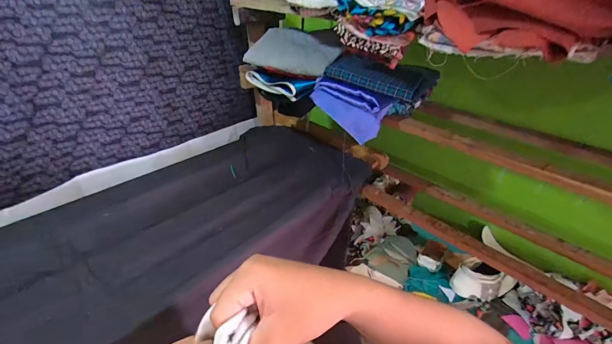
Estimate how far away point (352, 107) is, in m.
0.711
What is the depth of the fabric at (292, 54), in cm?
88.5
